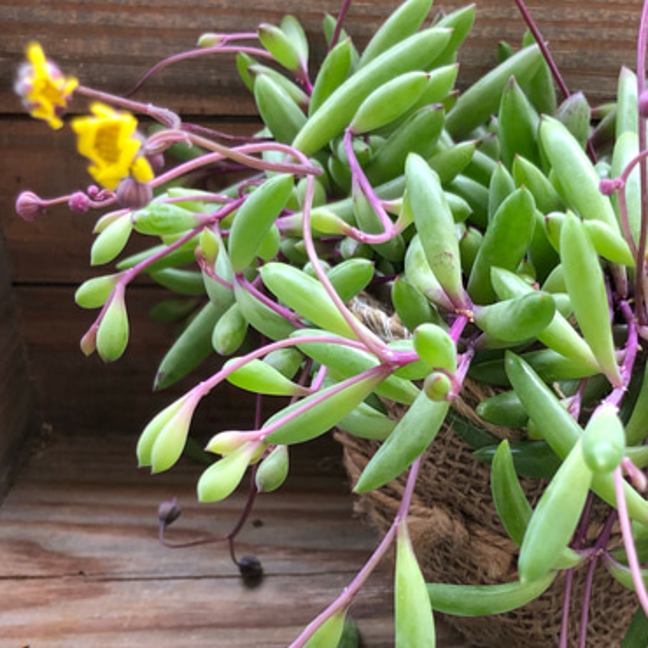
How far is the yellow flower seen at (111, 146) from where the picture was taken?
Depth: 23.1 centimetres.
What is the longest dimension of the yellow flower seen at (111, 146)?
It's about 1.4 centimetres long.
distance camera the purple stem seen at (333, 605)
That's 28.3 centimetres.
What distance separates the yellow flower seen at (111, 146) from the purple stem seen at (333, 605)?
My estimate is 9.7 centimetres.
